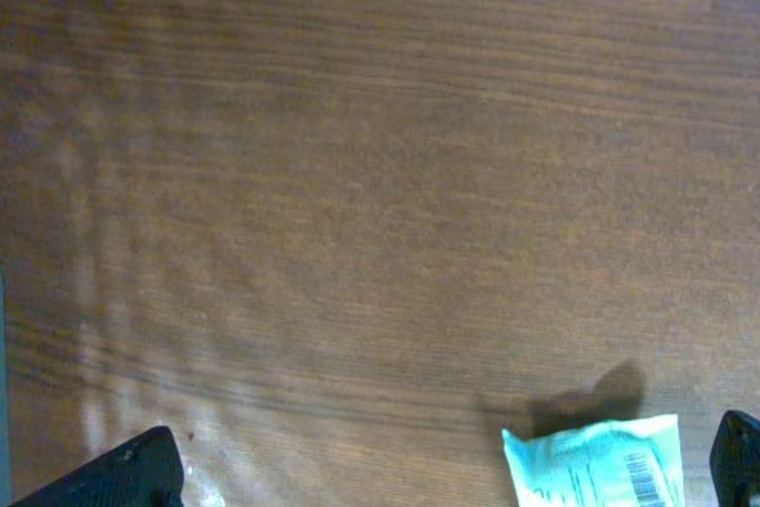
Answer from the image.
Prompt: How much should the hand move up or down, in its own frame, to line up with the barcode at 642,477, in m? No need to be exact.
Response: down 0.10 m

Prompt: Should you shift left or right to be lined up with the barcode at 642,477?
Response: right

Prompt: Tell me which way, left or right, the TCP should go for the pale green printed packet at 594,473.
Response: right

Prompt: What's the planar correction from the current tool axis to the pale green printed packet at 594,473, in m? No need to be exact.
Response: right 0.07 m and down 0.10 m

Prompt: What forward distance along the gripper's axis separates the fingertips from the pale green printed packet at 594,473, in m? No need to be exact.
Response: 0.09 m

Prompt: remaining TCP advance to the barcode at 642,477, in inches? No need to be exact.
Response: 3 in

